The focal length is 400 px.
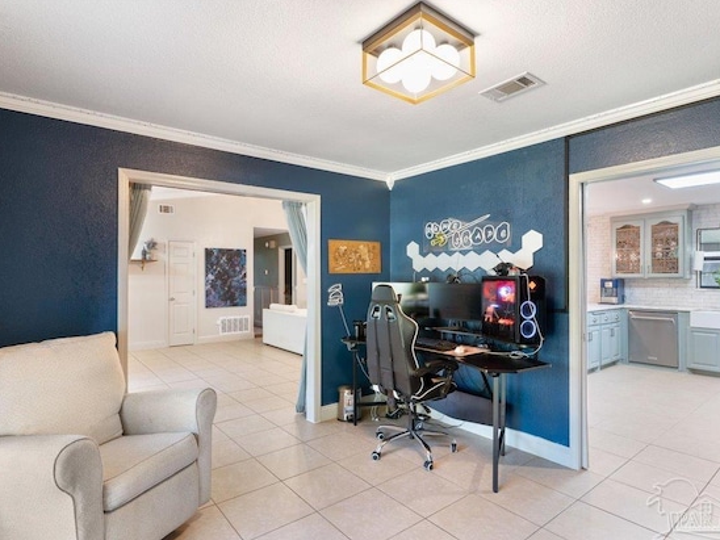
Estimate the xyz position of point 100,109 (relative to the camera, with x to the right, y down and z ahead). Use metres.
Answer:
(-1.75, -1.08, 2.68)

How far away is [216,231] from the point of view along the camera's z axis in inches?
331

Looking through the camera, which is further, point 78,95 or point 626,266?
point 626,266

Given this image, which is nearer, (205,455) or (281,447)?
(205,455)

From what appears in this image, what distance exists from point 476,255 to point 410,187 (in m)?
1.10

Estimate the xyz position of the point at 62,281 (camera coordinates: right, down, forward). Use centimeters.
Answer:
(-198, 8, 263)

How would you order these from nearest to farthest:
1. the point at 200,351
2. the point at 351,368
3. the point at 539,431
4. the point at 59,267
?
the point at 59,267
the point at 539,431
the point at 351,368
the point at 200,351

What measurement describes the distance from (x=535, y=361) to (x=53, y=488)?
2.83 m

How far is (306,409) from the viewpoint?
395 cm

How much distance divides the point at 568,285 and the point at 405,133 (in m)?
1.70

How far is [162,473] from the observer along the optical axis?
197 cm

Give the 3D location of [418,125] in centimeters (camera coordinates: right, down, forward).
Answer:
(43, -108, 302)

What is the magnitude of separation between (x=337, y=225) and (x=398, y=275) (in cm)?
92

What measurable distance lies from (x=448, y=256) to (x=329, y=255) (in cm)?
118

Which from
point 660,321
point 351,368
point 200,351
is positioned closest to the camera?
point 351,368

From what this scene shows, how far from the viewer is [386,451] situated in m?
3.22

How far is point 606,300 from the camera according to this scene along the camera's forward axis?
21.9ft

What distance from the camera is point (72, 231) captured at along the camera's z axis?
2.68 m

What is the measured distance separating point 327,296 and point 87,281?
2.01 meters

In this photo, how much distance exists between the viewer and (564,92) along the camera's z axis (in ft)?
8.14

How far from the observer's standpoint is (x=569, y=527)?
7.39 ft

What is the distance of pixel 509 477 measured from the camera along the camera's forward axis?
282 centimetres

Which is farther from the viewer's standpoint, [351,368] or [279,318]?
[279,318]
